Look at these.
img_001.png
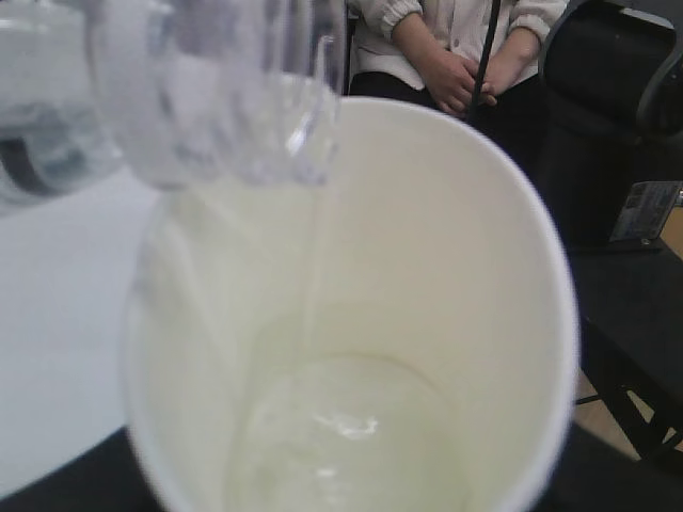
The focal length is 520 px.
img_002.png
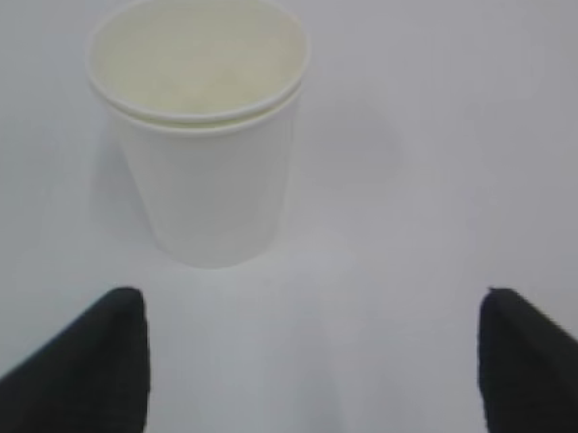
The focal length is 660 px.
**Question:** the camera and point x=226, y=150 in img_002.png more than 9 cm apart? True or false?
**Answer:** True

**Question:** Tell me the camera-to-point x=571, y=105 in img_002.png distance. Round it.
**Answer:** It's about 35 cm away.

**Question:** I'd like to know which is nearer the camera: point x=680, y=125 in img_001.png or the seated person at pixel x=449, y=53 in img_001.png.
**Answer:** It's point x=680, y=125 in img_001.png.

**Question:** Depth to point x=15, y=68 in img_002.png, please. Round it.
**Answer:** Depth: 36 cm.

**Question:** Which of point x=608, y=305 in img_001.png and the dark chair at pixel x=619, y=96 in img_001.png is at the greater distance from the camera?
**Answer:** point x=608, y=305 in img_001.png

